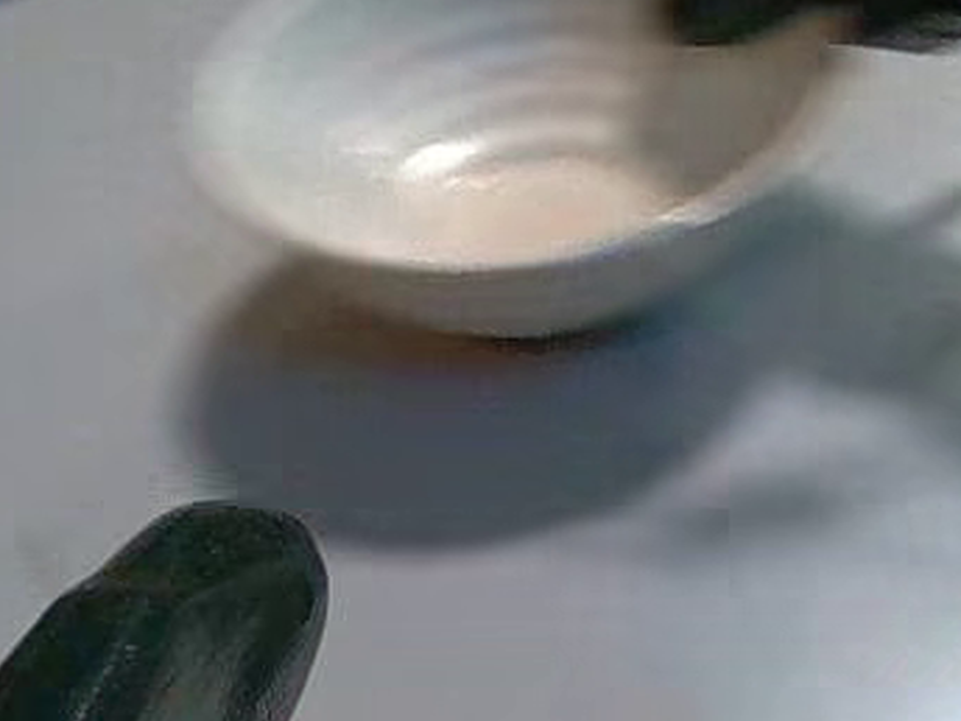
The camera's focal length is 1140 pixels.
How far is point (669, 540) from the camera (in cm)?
23.4
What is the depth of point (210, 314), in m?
0.318
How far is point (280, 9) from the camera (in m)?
0.313
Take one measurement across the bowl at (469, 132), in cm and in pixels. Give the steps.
True size: about 15.3 cm
Edge pixels: (195, 167), (825, 89)
Size in pixels = sqrt((825 - 195)^2 + (167 - 89)^2) = 635 px
